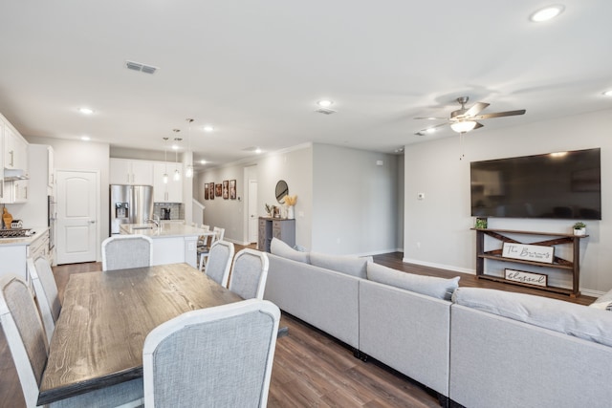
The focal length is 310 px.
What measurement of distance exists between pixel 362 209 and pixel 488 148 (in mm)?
2982

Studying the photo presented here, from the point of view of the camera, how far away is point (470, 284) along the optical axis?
5090 millimetres

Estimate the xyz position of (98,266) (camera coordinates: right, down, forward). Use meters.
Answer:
(-4.14, 1.24, 6.23)

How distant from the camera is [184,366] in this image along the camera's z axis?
94 cm

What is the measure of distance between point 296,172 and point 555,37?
5.22 metres

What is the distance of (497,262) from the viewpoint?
5.43 metres

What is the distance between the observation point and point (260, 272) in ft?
6.41

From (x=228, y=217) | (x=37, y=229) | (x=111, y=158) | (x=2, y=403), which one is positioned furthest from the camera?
(x=228, y=217)

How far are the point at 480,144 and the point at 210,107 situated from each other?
4.72 m

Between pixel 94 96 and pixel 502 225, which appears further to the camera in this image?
pixel 502 225

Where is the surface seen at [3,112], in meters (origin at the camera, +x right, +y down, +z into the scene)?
(-4.31, -1.31, 4.44)

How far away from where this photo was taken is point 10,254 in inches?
139

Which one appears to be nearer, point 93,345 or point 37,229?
point 93,345

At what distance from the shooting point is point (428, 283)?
217 cm

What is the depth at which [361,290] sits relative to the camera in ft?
8.21

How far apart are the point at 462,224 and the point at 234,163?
655cm

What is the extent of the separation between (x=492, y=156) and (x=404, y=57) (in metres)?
3.65

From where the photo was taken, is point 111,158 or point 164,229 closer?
point 164,229

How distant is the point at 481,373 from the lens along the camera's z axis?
181 centimetres

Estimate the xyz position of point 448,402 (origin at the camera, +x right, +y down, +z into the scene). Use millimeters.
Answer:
(912, 1269, 1990)

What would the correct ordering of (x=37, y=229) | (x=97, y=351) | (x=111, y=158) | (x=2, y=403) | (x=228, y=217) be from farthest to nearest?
(x=228, y=217)
(x=111, y=158)
(x=37, y=229)
(x=2, y=403)
(x=97, y=351)

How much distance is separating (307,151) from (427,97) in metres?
3.36

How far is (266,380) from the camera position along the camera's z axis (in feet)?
3.83
